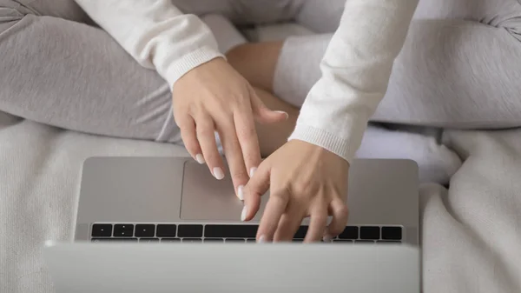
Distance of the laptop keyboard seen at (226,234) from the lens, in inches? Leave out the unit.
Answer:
31.4
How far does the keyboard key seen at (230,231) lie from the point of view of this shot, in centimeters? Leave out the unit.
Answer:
79.6
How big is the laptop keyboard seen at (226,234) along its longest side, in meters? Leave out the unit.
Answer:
0.275
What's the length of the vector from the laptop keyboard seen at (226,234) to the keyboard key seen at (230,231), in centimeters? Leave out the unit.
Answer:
0.5
